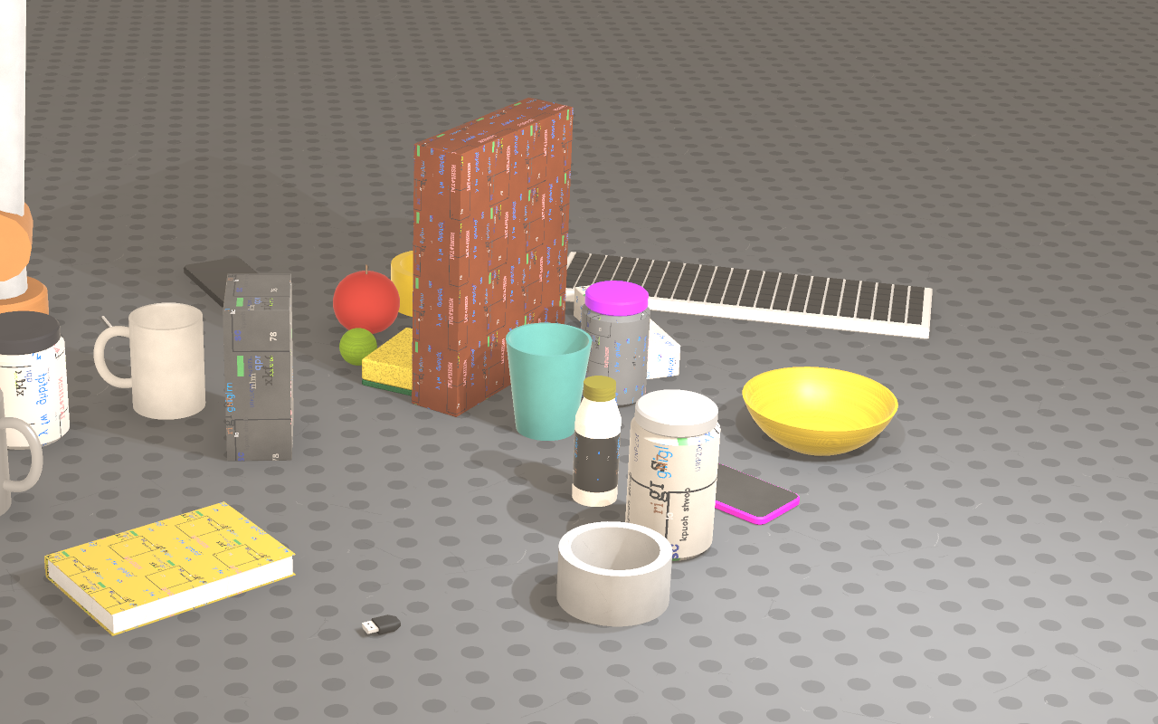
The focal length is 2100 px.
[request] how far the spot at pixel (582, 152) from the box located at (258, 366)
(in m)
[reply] They're about 1.05 metres apart.
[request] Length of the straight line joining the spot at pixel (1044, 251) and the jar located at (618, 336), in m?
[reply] Estimated: 0.76 metres.
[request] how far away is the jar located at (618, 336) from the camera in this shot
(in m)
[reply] It's about 2.12 metres away.
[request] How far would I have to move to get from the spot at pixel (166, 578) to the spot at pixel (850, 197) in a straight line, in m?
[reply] 1.32 metres or so.
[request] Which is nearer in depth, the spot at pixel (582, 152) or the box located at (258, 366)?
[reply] The box located at (258, 366), it seems.
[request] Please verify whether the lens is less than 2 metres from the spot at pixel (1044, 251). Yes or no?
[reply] no
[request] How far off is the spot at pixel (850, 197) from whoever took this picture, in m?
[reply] 2.80 metres or so.
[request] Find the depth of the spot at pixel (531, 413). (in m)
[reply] 2.07 metres or so.
